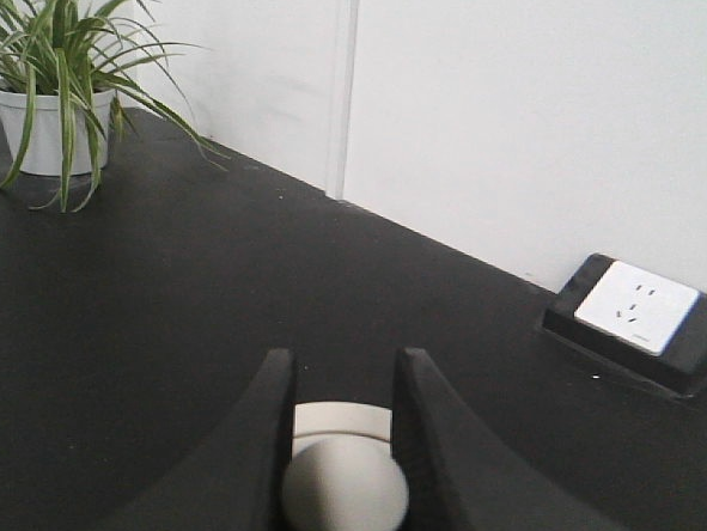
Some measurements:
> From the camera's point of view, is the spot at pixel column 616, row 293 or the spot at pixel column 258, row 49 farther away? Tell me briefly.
I'd go with the spot at pixel column 258, row 49.
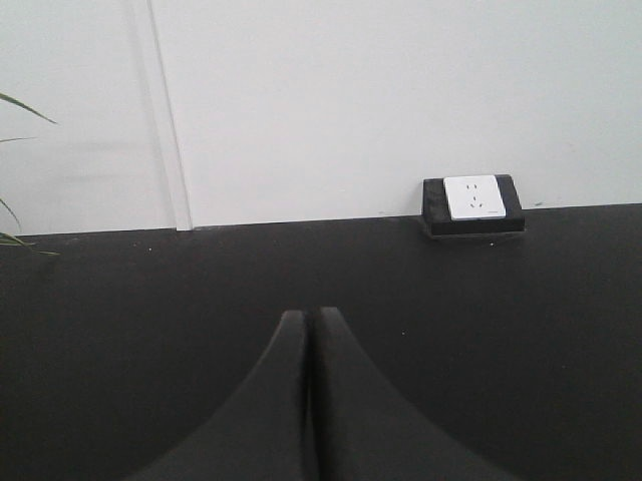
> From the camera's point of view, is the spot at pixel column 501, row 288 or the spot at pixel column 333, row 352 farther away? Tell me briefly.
I'd go with the spot at pixel column 501, row 288.
